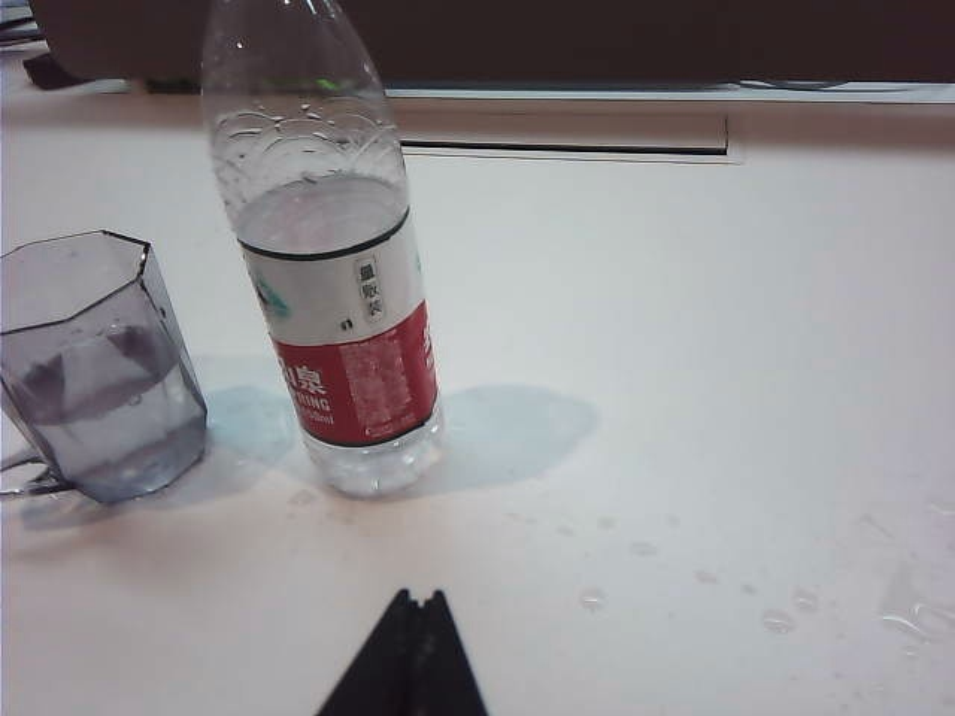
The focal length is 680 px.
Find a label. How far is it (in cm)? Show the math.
Location: (346, 312)
Endpoints: (276, 350), (427, 321)
Size in the image = sqrt((427 - 276)^2 + (350 - 321)^2) = 154 px
Actual size: about 5.8 cm
Depth = focal length * actual size / size in the image = 680 * 5.8 / 154 = 25.6 cm
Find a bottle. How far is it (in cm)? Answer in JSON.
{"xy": [300, 126], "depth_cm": 21.1}
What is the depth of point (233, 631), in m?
0.258
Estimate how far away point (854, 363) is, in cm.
35.1
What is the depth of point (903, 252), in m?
0.431
